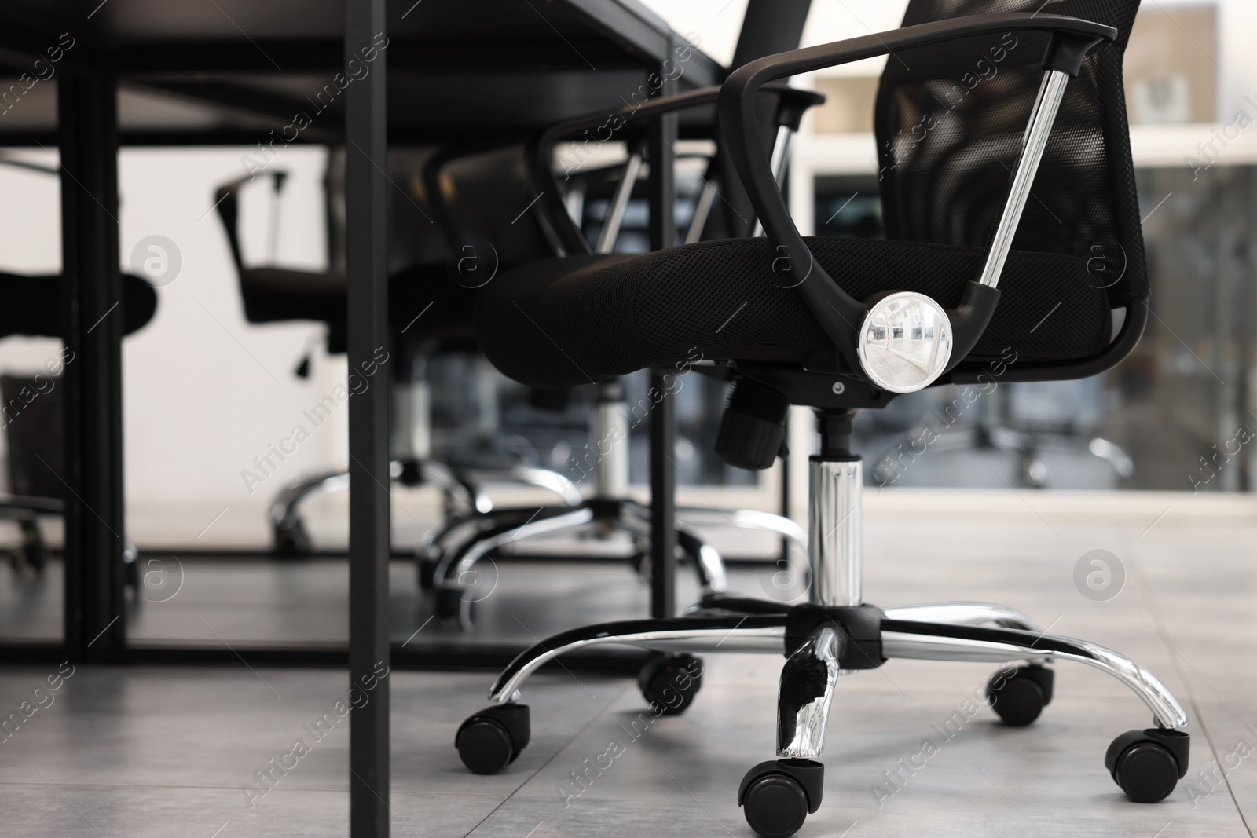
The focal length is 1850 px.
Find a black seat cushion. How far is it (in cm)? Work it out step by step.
Location: (756, 313)
Edge pixels: (474, 323), (1103, 293)
Apparent span = sqrt((1103 - 474)**2 + (323 - 293)**2) = 630 px
Actual span ~ 49.5 cm
Depth = focal length * actual span / apparent span = 1850 * 49.5 / 630 = 145.4 cm
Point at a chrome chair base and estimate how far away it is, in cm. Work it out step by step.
Location: (833, 661)
Edge pixels: (500, 676), (1169, 691)
Apparent span = sqrt((1169 - 500)**2 + (691 - 676)**2) = 669 px
Actual span ~ 55.7 cm
Depth = focal length * actual span / apparent span = 1850 * 55.7 / 669 = 154.0 cm
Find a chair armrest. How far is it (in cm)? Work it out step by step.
Location: (831, 56)
Edge pixels: (764, 225), (1038, 14)
Apparent span = sqrt((1038 - 764)**2 + (225 - 14)**2) = 346 px
Actual span ~ 26.2 cm
Depth = focal length * actual span / apparent span = 1850 * 26.2 / 346 = 140.1 cm
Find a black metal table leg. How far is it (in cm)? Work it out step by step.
Location: (89, 360)
Edge pixels: (89, 73), (94, 656)
Apparent span = sqrt((94 - 89)**2 + (656 - 73)**2) = 583 px
Actual span ~ 62.8 cm
Depth = focal length * actual span / apparent span = 1850 * 62.8 / 583 = 199.3 cm
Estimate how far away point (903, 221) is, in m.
1.771
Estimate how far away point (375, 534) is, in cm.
132.8
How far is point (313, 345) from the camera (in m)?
2.510
